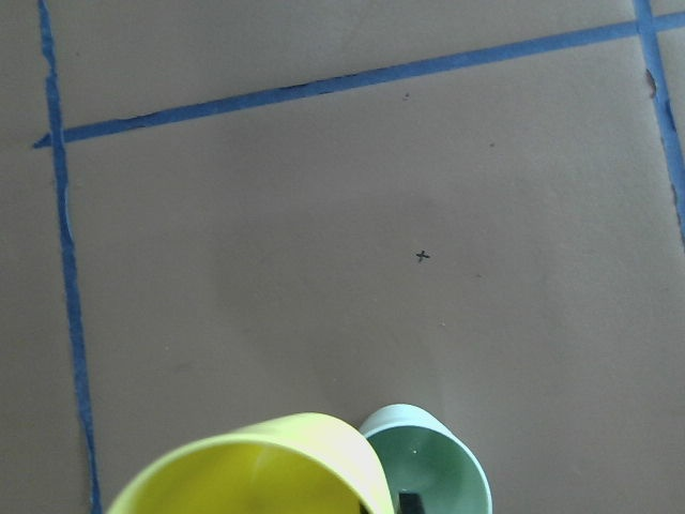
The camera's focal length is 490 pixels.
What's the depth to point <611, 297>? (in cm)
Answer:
30.9
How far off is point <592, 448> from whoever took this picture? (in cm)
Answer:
30.5
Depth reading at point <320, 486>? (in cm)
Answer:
19.9
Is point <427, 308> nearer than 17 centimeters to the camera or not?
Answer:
no
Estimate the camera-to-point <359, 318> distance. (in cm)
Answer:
32.0
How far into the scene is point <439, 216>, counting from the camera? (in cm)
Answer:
32.1
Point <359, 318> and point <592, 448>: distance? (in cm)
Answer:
16.4
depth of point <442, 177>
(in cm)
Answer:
32.2
